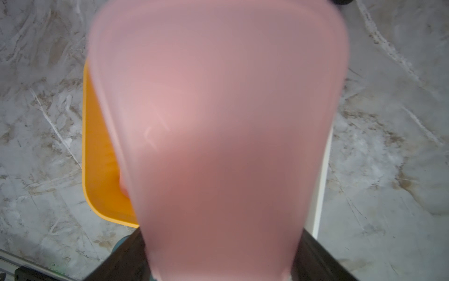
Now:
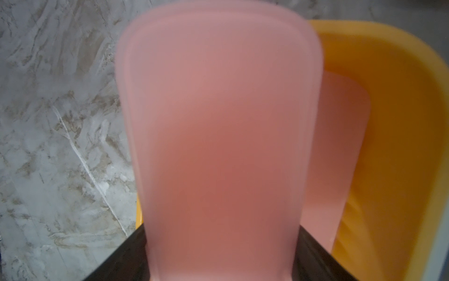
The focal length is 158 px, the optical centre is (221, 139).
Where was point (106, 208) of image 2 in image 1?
[70, 156]
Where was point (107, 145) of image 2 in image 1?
[70, 112]
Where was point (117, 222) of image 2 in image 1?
[78, 165]
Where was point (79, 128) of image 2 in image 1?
[50, 102]
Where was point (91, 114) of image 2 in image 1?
[59, 91]
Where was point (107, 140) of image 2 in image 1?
[70, 108]
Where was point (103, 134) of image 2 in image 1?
[67, 105]
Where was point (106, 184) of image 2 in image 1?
[70, 139]
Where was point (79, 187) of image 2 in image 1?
[50, 145]
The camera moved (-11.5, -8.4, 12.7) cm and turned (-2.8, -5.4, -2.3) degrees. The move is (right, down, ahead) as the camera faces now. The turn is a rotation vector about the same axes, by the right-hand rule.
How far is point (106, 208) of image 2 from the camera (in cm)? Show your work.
Same point in image 1: (70, 156)
Lens distortion: small, but non-square pixels can throw off triangulation
Depth ≈ 21.8 cm
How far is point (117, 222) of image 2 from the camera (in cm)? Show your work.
Same point in image 1: (78, 165)
Lens distortion: small, but non-square pixels can throw off triangulation
Depth ≈ 21.6 cm
